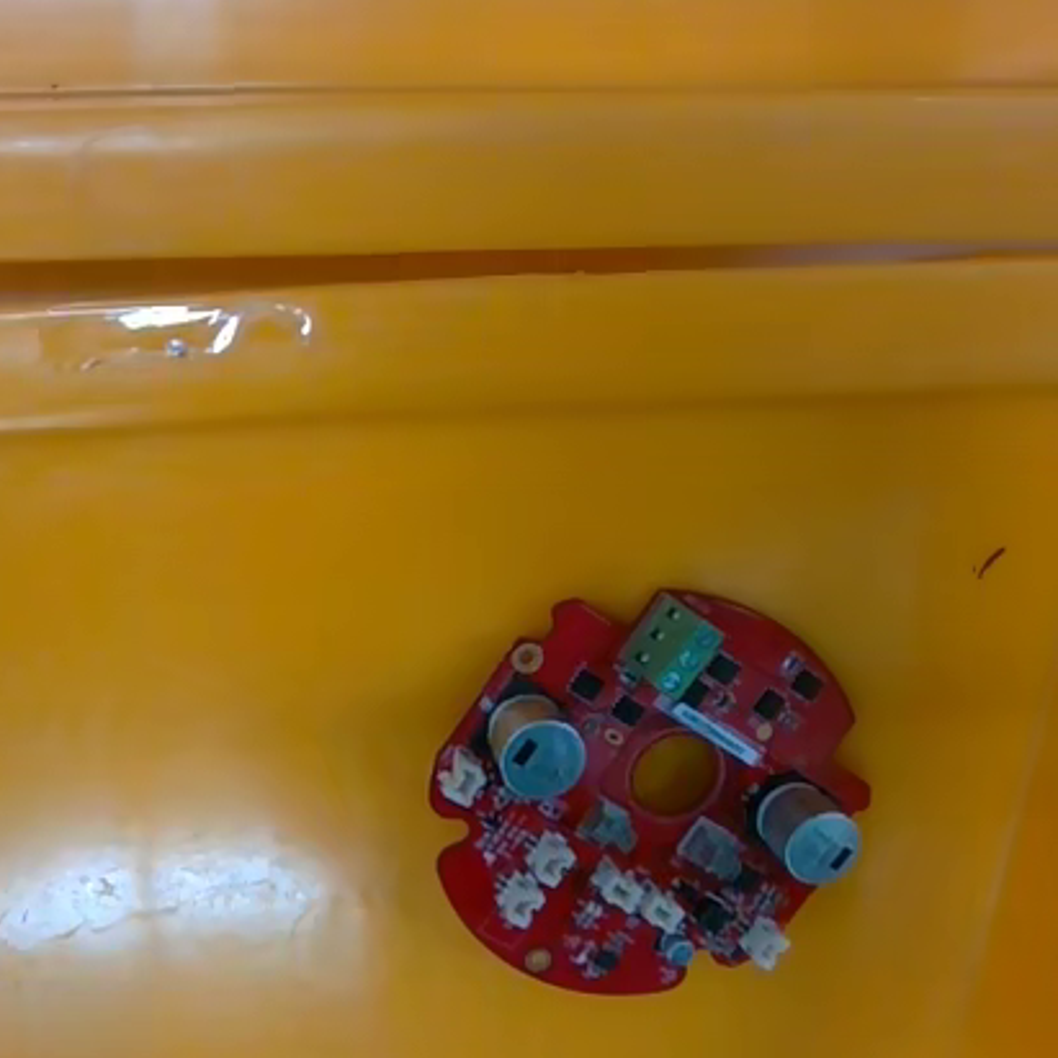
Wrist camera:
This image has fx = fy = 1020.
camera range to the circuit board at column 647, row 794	0.212 m
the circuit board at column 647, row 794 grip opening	0.087 m
